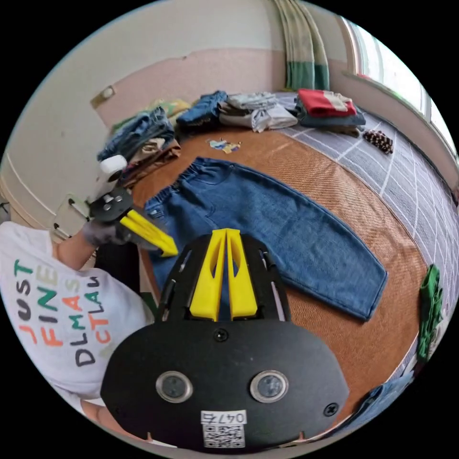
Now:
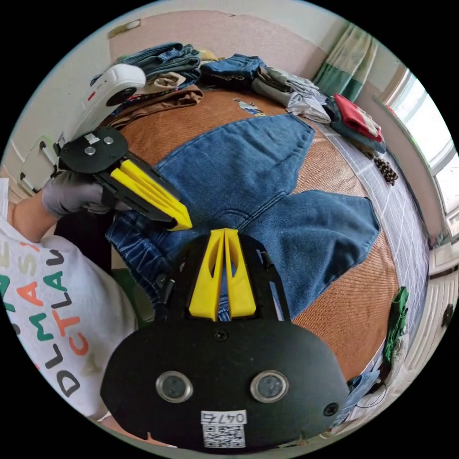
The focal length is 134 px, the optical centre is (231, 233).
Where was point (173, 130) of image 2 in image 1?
[163, 185]
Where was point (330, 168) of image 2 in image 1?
[298, 167]
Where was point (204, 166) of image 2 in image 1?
[180, 208]
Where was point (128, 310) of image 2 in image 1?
[150, 320]
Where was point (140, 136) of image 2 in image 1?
[143, 194]
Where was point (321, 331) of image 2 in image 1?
hidden
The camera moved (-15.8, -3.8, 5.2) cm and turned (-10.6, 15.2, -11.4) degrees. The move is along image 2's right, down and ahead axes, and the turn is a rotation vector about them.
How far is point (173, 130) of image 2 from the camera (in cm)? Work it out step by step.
Same point in image 1: (163, 185)
Lens distortion: too large to triangulate
Depth ≈ 27.9 cm
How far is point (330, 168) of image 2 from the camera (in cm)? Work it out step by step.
Same point in image 1: (298, 167)
Lens distortion: too large to triangulate
Depth ≈ 34.0 cm
